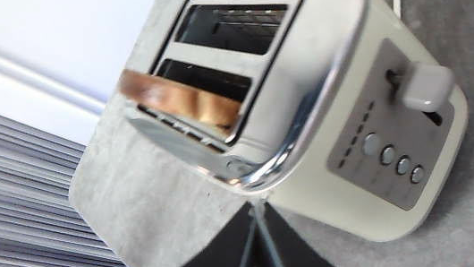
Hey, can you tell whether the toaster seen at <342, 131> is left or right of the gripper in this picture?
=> right
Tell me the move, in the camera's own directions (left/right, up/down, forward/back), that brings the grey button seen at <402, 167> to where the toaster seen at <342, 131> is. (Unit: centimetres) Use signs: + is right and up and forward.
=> [-4.9, 2.4, -4.3]
